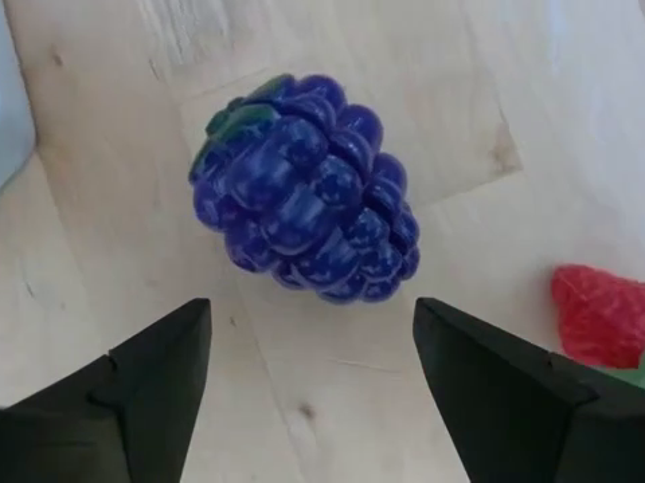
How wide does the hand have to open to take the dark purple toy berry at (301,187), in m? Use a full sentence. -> Measured across, the dark purple toy berry at (301,187) comes to 0.047 m.
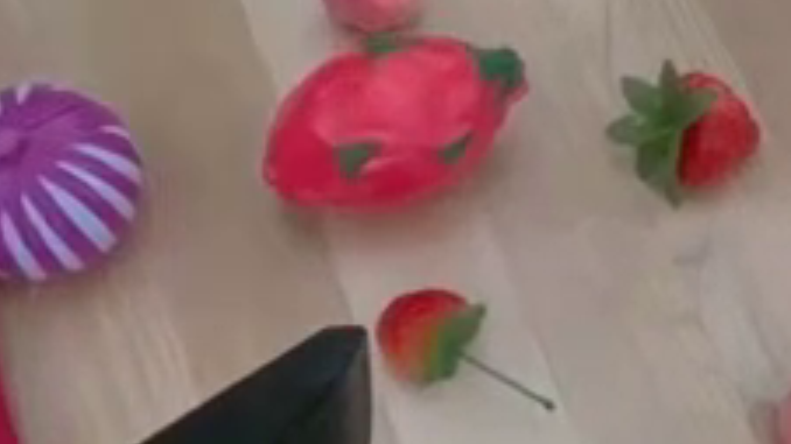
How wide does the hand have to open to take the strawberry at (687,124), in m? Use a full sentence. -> Measured across, the strawberry at (687,124) comes to 0.041 m.
